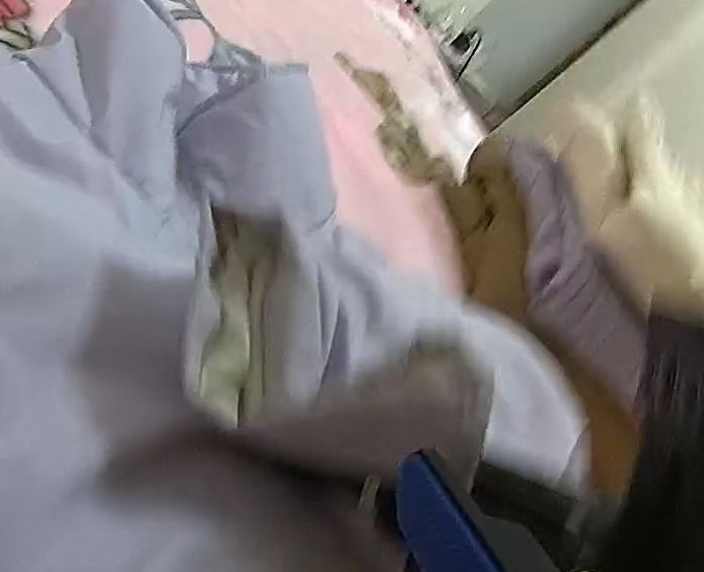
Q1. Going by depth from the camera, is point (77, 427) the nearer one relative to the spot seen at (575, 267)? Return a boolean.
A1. True

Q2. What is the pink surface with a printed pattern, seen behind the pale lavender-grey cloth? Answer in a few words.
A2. A patterned pink bed covering

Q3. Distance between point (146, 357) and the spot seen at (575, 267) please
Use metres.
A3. 0.425 meters

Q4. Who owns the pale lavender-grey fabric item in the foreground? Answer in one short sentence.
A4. I can't tell from the photo who owns it.

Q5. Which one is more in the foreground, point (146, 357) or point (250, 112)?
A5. Point (146, 357)

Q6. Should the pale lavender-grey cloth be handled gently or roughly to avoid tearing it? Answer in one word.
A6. Gently

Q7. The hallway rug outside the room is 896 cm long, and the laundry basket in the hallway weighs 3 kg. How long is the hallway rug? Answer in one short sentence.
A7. The hallway rug is 896 cm long.

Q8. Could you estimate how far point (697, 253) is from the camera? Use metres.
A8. 0.486 meters

